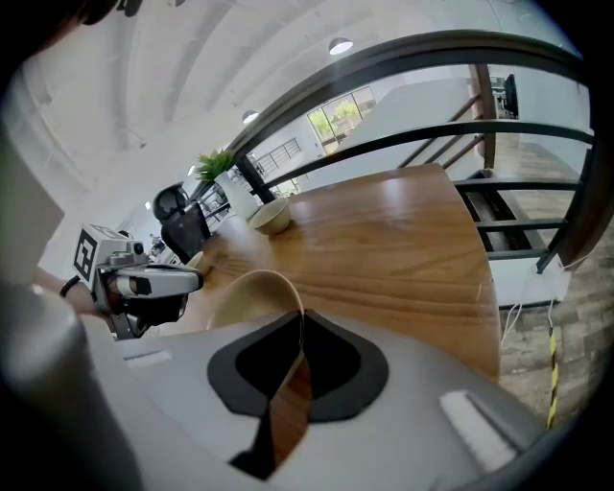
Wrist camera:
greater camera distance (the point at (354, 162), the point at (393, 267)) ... the point at (354, 162)
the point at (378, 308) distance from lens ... 5.1 inches
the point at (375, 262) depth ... 6.6 inches
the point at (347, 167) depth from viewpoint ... 70.6 inches
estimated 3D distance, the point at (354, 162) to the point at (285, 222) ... 72.0 inches
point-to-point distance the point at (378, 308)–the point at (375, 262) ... 2.3 inches
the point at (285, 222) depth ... 13.2 inches
